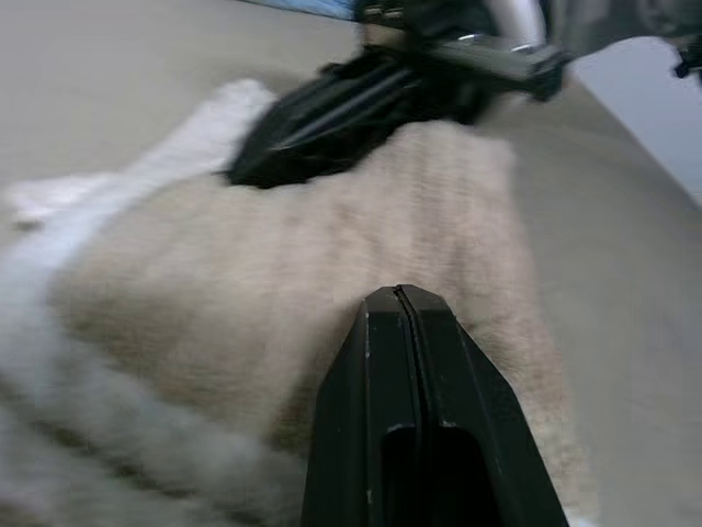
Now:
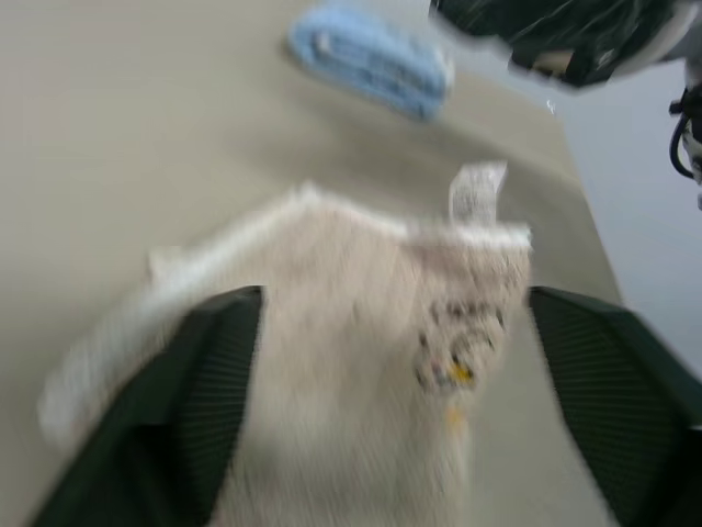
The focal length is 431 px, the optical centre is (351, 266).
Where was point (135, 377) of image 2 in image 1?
on the gripper
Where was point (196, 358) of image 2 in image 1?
on the gripper
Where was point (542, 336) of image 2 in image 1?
on the gripper
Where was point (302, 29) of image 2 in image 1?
out of view
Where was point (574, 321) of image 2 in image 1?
on the gripper
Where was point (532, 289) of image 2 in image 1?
on the gripper
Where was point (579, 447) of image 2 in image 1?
on the gripper
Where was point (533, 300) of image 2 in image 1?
on the gripper
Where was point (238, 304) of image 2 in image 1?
on the gripper
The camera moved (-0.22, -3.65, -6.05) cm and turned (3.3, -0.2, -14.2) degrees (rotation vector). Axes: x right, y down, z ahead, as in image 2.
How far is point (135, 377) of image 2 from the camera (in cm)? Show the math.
Same point in image 1: it moves with the camera, so can't triangulate
Depth by eye ≈ 6.4 cm
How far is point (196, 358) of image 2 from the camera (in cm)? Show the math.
Same point in image 1: it moves with the camera, so can't triangulate
Depth by eye ≈ 6.8 cm
